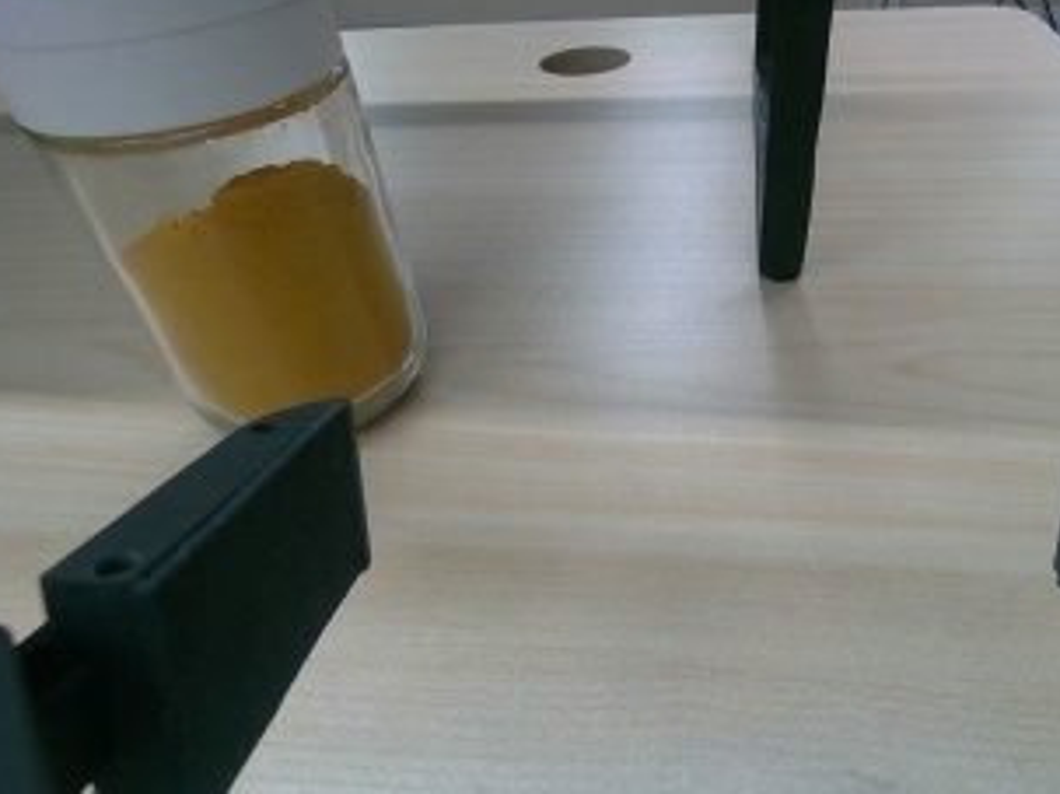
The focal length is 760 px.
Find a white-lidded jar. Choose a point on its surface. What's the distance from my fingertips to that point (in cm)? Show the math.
Where the fingertips would meet: pixel (699, 418), depth ≈ 11.2 cm
White-lidded jar: pixel (197, 166), depth ≈ 13.8 cm
Ahead = object depth - fingertip depth = 13.8 - 11.2 = 2.6 cm
Right of the fingertips ≈ -8.9 cm
Down from the fingertips ≈ -4.5 cm
Distance = sqrt(ahead^2 + right^2 + down^2) = sqrt(2.6^2 + (-8.9)^2 + (-4.5)^2) = 10.3 cm
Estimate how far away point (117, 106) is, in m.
0.13
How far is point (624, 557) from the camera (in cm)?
15.2
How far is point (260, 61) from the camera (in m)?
0.13
